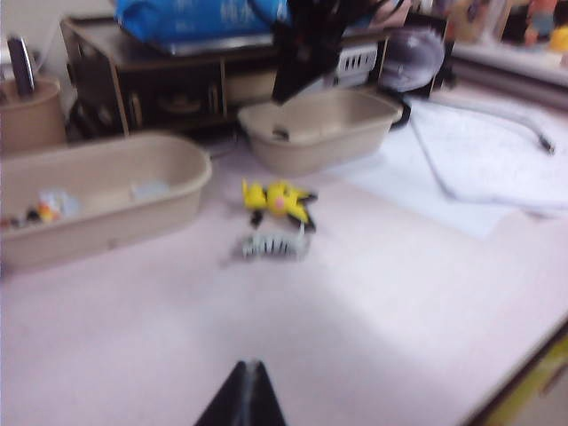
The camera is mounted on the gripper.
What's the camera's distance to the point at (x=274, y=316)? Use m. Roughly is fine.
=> 0.27 metres
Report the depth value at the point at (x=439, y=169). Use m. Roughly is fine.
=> 0.45 metres
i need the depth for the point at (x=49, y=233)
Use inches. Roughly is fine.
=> 11 inches
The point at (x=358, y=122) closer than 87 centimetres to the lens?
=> Yes
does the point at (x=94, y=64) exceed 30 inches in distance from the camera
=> No
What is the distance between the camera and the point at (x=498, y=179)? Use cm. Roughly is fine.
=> 44 centimetres
